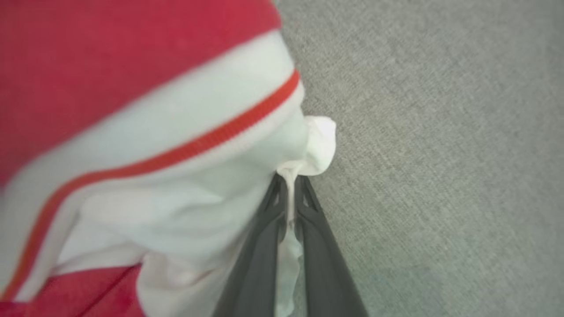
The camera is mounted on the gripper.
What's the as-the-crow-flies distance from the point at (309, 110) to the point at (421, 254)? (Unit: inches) 3.4 in
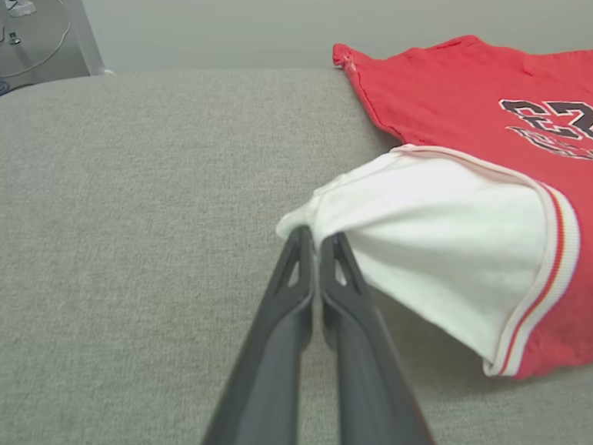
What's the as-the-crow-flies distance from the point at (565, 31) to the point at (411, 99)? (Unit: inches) 20.3 in
